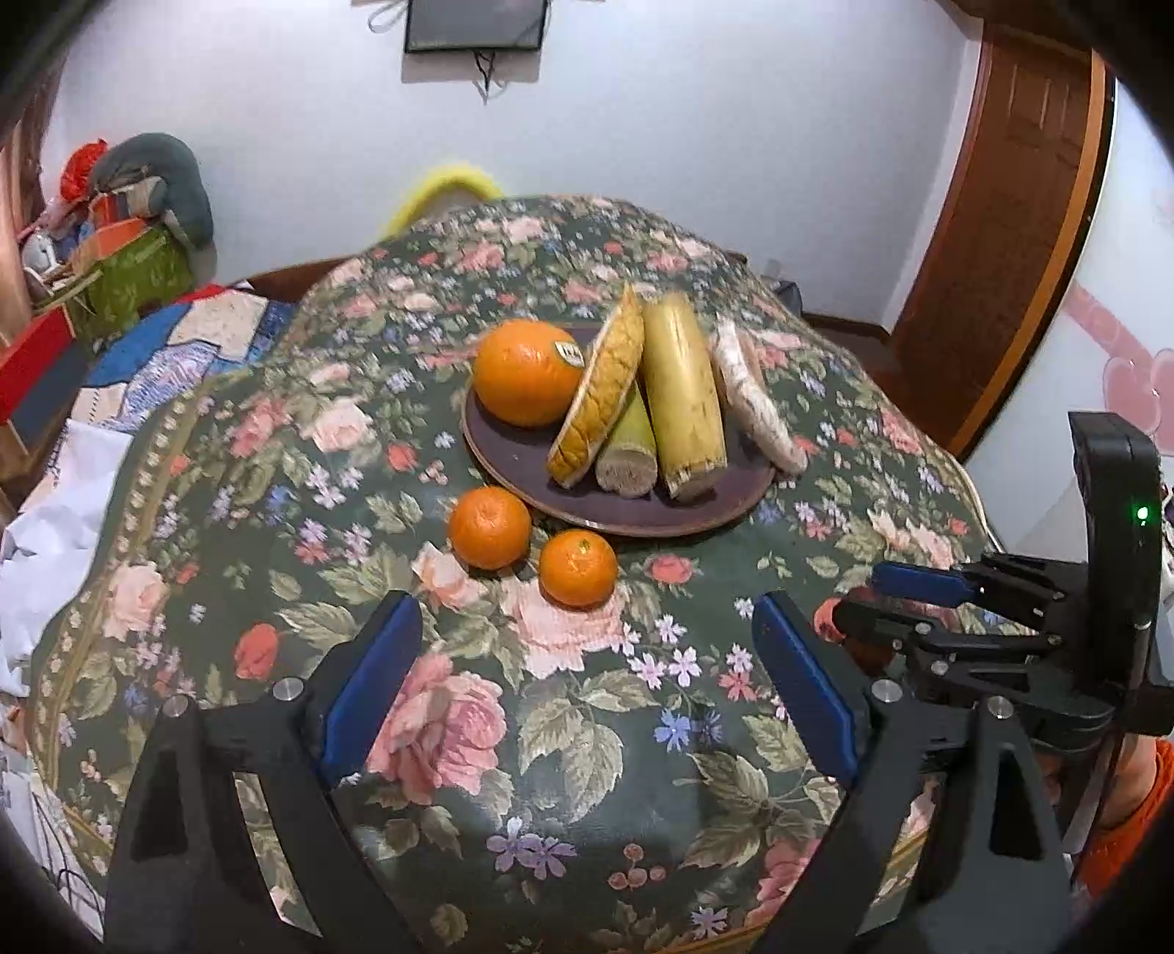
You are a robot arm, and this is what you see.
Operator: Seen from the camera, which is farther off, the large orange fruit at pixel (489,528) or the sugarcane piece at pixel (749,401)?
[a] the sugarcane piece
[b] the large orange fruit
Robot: a
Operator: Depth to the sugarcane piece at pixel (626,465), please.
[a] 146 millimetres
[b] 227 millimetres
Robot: b
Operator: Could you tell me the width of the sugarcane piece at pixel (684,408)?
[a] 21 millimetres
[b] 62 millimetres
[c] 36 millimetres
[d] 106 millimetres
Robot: c
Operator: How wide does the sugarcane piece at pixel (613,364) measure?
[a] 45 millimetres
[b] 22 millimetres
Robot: b
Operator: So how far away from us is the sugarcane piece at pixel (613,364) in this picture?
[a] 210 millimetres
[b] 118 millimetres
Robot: a
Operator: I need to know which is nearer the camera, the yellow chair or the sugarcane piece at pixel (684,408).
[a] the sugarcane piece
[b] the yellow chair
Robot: a
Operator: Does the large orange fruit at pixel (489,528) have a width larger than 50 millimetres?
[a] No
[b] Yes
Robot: a
